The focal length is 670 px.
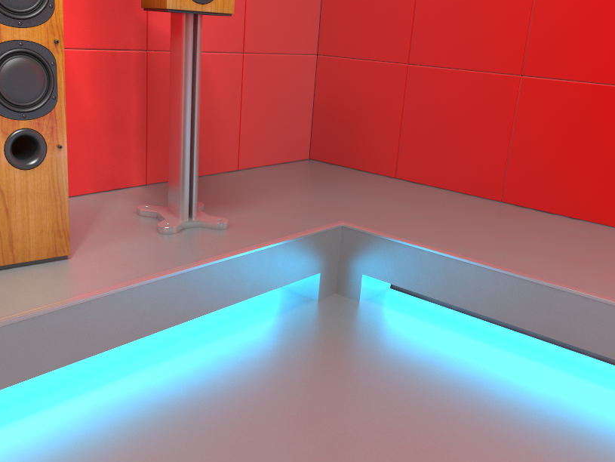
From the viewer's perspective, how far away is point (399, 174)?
9.85ft

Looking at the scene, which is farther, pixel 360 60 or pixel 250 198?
pixel 360 60

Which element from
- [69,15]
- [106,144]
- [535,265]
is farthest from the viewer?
[106,144]

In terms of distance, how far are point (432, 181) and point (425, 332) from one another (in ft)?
3.30

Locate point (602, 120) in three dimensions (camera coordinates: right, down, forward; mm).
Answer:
(1058, -397, 2430)

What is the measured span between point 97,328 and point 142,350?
0.93ft

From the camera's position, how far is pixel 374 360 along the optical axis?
1.87 meters

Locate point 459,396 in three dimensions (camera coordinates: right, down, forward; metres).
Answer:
(0.39, 0.42, 1.72)

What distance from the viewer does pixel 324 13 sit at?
3.10m

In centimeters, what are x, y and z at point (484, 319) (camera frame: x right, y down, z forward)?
(58, 29, 220)

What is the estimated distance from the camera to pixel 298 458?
1414 millimetres

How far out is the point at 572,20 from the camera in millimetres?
2434

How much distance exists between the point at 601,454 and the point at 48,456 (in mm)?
1201

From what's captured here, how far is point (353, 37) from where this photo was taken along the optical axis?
303 cm

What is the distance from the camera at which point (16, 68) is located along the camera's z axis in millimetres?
1514

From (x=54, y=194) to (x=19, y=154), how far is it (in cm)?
13

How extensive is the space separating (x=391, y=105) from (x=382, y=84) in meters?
0.10

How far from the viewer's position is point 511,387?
5.84 ft

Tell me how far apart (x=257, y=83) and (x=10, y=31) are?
1.49m

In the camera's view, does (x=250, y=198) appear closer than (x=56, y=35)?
No

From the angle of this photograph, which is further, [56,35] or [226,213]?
[226,213]

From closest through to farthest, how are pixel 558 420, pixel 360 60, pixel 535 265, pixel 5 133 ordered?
1. pixel 5 133
2. pixel 558 420
3. pixel 535 265
4. pixel 360 60

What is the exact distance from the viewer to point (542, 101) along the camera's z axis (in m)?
2.55
